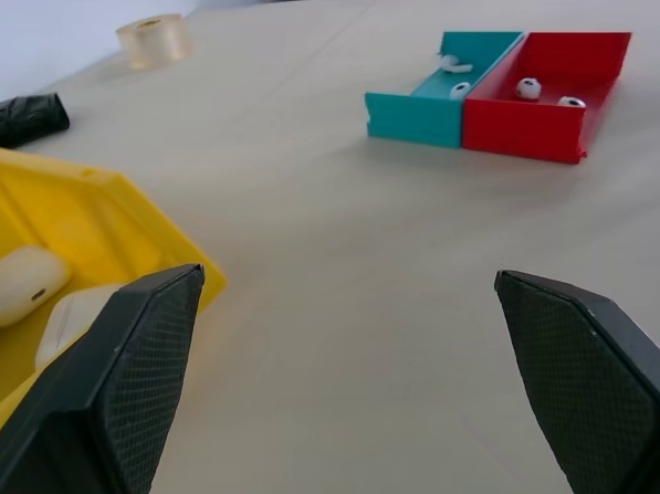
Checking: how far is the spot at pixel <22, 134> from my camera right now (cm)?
48.5
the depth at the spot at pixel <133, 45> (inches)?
25.3
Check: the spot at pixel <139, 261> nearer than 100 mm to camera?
no
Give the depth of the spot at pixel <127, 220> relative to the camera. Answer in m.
0.201
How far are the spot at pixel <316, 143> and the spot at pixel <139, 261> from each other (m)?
0.210
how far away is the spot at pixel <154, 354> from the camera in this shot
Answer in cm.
7.0
